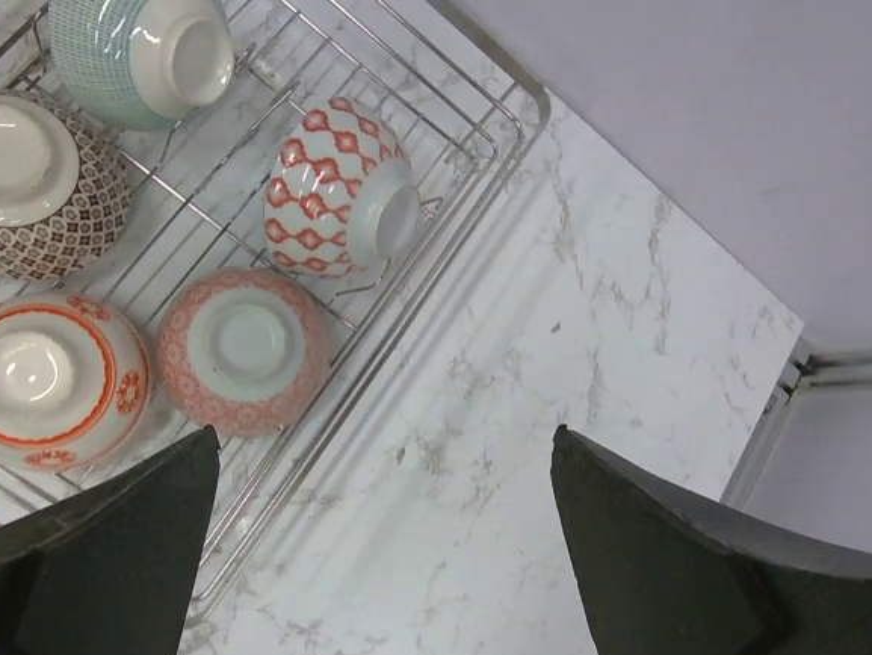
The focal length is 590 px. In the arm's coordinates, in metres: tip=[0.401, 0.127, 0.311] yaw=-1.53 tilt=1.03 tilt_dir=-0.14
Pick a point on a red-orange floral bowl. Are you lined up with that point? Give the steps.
Red-orange floral bowl: at (49, 389)
Going straight down, the gripper lands at: (272, 447)
Error right in the picture ≈ -0.128 m
Error up in the picture ≈ 0.031 m
Picture right, in the arm's axes = (cos(yaw), sin(yaw)) = (cos(-1.53), sin(-1.53)) = (0.041, -0.999)
Picture up, in the arm's axes = (-sin(yaw), cos(yaw)) = (0.999, 0.041)
Move = error right × picture right + error up × picture up = -0.128 × (0.041, -0.999) + 0.031 × (0.999, 0.041) = (0.026, 0.129) m
New position = tip + move = (0.401, 0.127) + (0.026, 0.129) = (0.427, 0.256) m
Distance to move = √(0.026² + 0.129²) = 0.132 m
Lined up (within 0.02 m)? 0.132 ≥ 0.02, so no
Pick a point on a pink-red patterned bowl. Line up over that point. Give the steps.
Pink-red patterned bowl: at (244, 339)
Going straight down, the gripper lands at: (272, 447)
Error right in the picture ≈ -0.025 m
Error up in the picture ≈ 0.063 m
Picture right, in the arm's axes = (cos(yaw), sin(yaw)) = (cos(-1.53), sin(-1.53)) = (0.041, -0.999)
Picture up, in the arm's axes = (-sin(yaw), cos(yaw)) = (0.999, 0.041)
Move = error right × picture right + error up × picture up = -0.025 × (0.041, -0.999) + 0.063 × (0.999, 0.041) = (0.062, 0.028) m
New position = tip + move = (0.401, 0.127) + (0.062, 0.028) = (0.463, 0.155) m
Distance to move = √(0.062² + 0.028²) = 0.068 m
Lined up before the move (within 0.02 m)? 0.068 ≥ 0.02, so no
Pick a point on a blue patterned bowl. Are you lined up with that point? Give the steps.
Blue patterned bowl: at (139, 61)
Going straight down, the gripper lands at: (272, 447)
Error right in the picture ≈ -0.088 m
Error up in the picture ≈ 0.216 m
Picture right, in the arm's axes = (cos(yaw), sin(yaw)) = (cos(-1.53), sin(-1.53)) = (0.041, -0.999)
Picture up, in the arm's axes = (-sin(yaw), cos(yaw)) = (0.999, 0.041)
Move = error right × picture right + error up × picture up = -0.088 × (0.041, -0.999) + 0.216 × (0.999, 0.041) = (0.212, 0.097) m
New position = tip + move = (0.401, 0.127) + (0.212, 0.097) = (0.613, 0.224) m
Distance to move = √(0.212² + 0.097²) = 0.233 m
Lined up (within 0.02 m)? 0.233 ≥ 0.02, so no
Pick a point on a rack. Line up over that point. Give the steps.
Rack: at (200, 174)
Going straight down, the gripper lands at: (272, 447)
Error right in the picture ≈ -0.057 m
Error up in the picture ≈ 0.198 m
Picture right, in the arm's axes = (cos(yaw), sin(yaw)) = (cos(-1.53), sin(-1.53)) = (0.041, -0.999)
Picture up, in the arm's axes = (-sin(yaw), cos(yaw)) = (0.999, 0.041)
Move = error right × picture right + error up × picture up = -0.057 × (0.041, -0.999) + 0.198 × (0.999, 0.041) = (0.195, 0.065) m
New position = tip + move = (0.401, 0.127) + (0.195, 0.065) = (0.596, 0.192) m
Distance to move = √(0.195² + 0.065²) = 0.206 m
Lined up before the move (within 0.02 m)? 0.206 ≥ 0.02, so no
